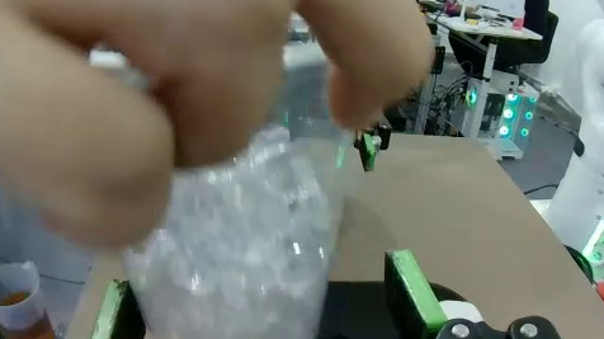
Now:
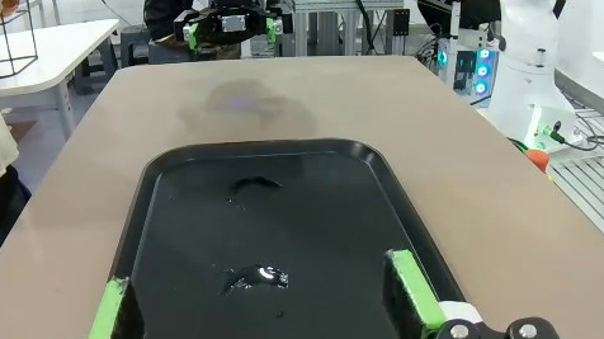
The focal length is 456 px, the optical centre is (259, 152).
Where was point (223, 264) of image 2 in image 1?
out of view
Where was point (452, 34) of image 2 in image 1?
[485, 77]
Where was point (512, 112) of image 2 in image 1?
[576, 221]
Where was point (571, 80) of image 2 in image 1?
hidden
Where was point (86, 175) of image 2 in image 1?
hidden
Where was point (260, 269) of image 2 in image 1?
out of view
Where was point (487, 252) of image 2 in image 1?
out of view
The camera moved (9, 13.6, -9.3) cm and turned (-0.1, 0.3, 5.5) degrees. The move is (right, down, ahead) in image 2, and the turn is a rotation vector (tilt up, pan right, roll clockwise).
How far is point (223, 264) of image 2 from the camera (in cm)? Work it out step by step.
Match in image 1: out of view, so can't triangulate
Depth ≈ 37.6 cm
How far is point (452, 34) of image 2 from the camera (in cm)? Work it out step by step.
Match in image 1: (485, 77)
Lens distortion: too large to triangulate
Depth ≈ 246.0 cm
